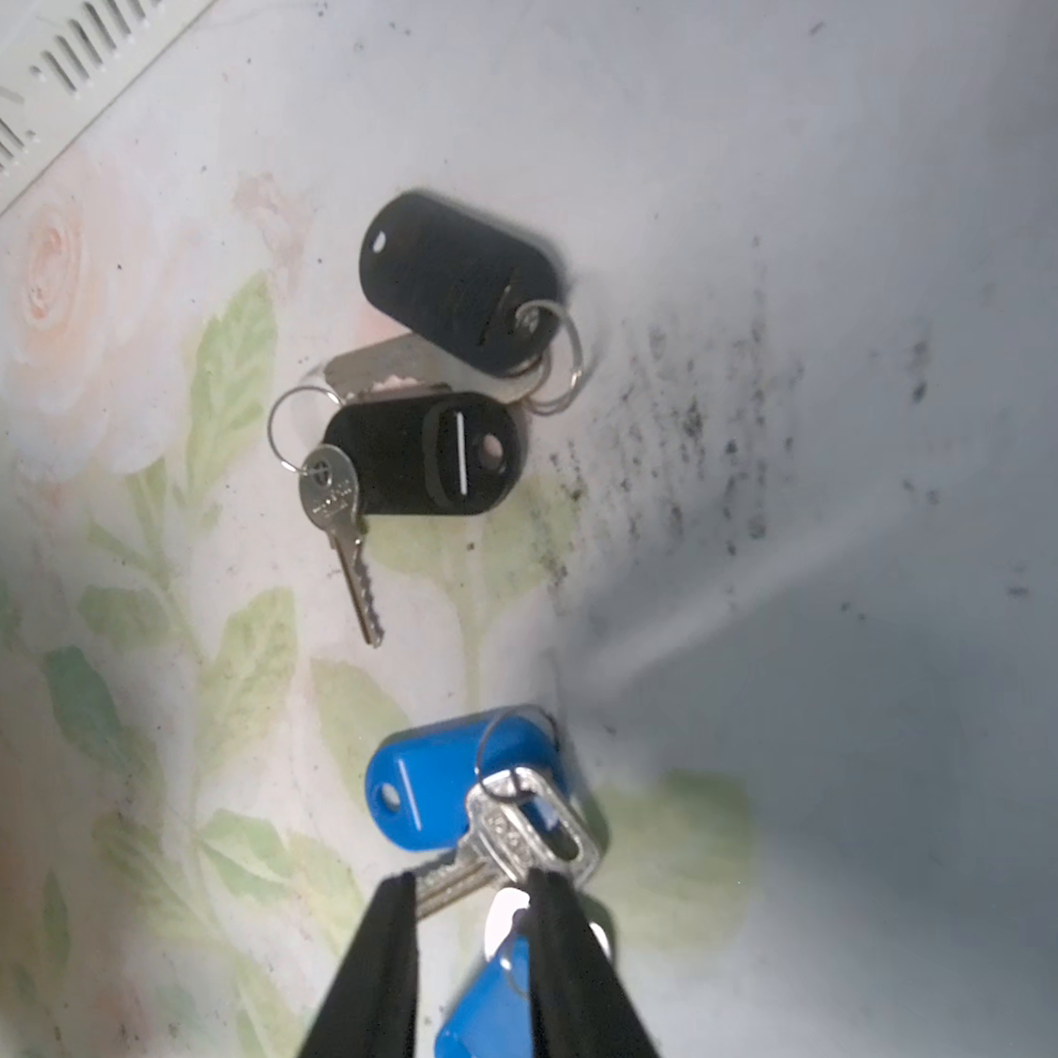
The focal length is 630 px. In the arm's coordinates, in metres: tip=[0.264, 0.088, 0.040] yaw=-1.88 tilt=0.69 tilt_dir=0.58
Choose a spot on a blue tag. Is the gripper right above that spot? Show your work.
Blue tag: at (419, 770)
Spot straight below the gripper: (532, 829)
Error right in the picture ≈ -0.027 m
Error up in the picture ≈ 0.004 m
Picture right, in the arm's axes = (cos(yaw), sin(yaw)) = (cos(-1.88), sin(-1.88)) = (-0.304, -0.953)
Picture up, in the arm's axes = (-sin(yaw), cos(yaw)) = (0.953, -0.304)
Move = error right × picture right + error up × picture up = -0.027 × (-0.304, -0.953) + 0.004 × (0.953, -0.304) = (0.012, 0.025) m
Goal = tip + move = (0.264, 0.088) + (0.012, 0.025) = (0.276, 0.113) m
Distance to move = √(0.012² + 0.025²) = 0.028 m
Lined up (within 0.02 m)? 0.028 ≥ 0.02, so no
